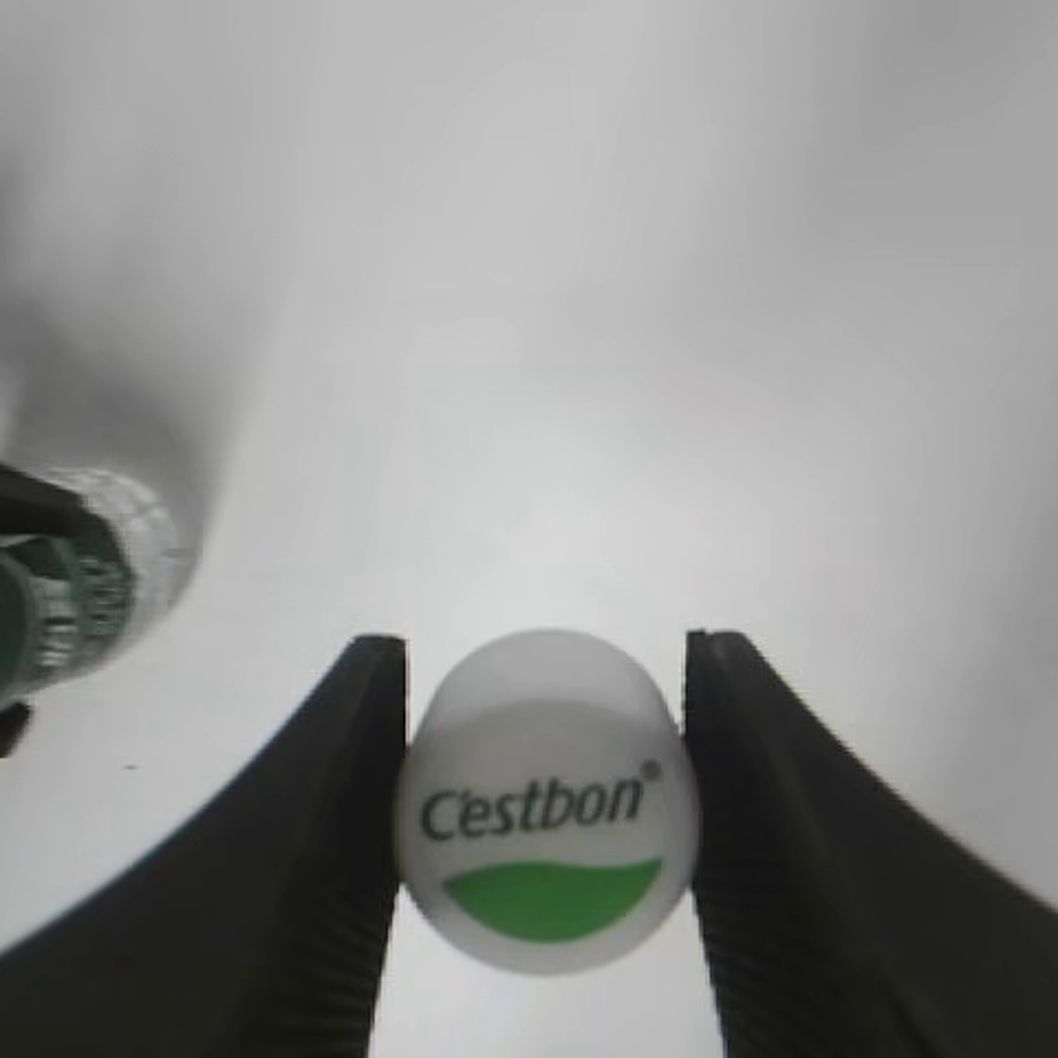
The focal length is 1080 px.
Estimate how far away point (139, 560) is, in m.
0.28
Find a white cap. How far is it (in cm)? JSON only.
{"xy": [549, 834], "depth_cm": 10.2}
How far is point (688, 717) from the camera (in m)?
0.11
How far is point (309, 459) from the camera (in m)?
0.30
